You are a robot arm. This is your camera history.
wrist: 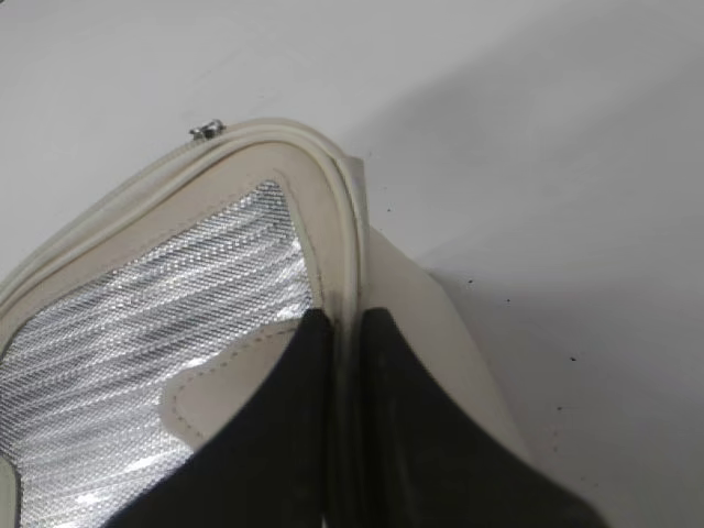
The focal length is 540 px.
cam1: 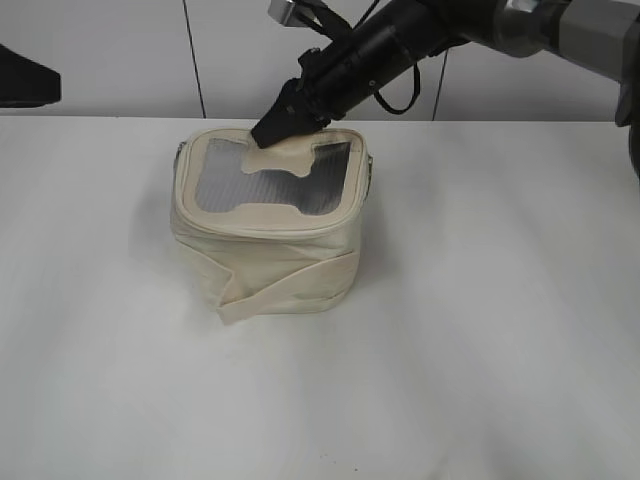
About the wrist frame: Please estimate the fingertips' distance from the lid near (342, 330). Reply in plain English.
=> Close to 12 millimetres.
